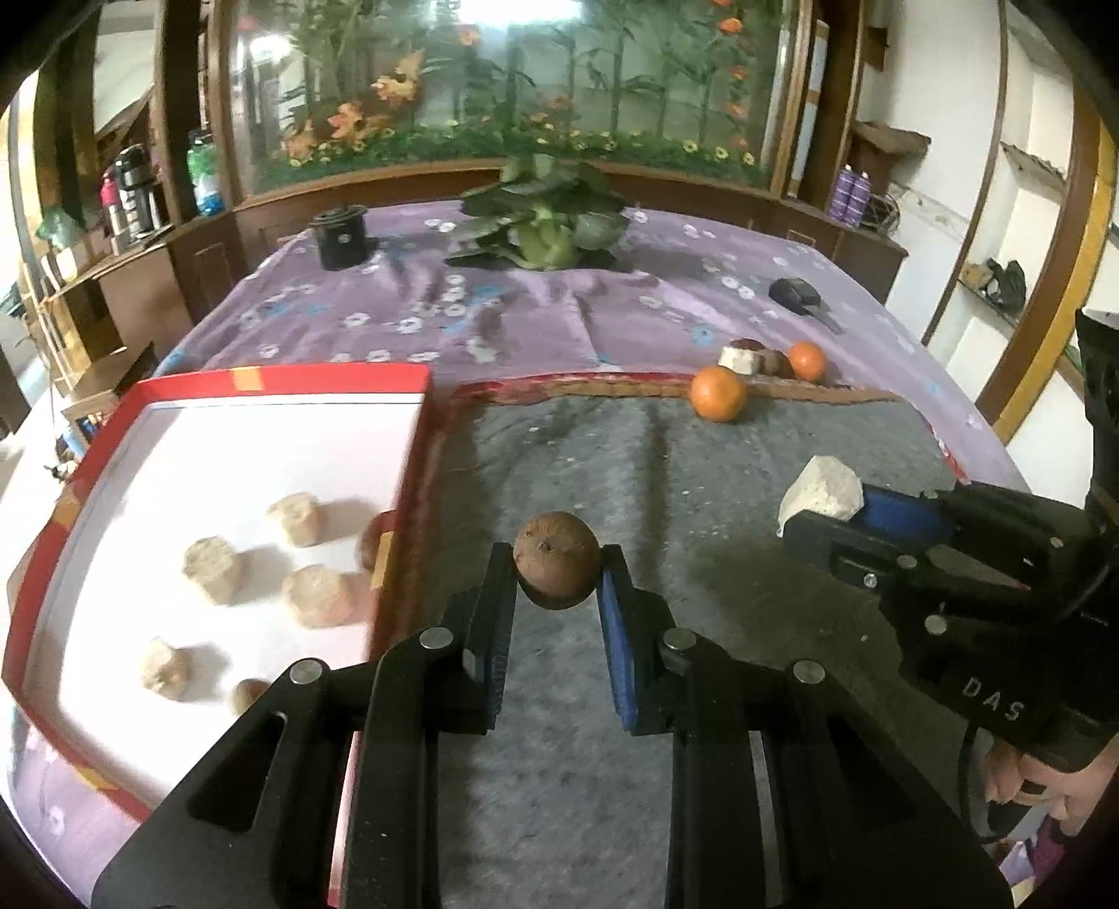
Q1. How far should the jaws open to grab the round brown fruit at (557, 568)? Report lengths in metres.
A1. 0.023

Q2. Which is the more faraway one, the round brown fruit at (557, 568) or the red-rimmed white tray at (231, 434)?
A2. red-rimmed white tray

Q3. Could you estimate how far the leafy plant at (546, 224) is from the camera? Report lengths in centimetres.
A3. 35.8

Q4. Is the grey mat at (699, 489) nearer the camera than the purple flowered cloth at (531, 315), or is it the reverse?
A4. grey mat

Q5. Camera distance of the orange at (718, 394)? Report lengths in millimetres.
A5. 234

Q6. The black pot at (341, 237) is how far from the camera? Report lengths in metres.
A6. 0.384

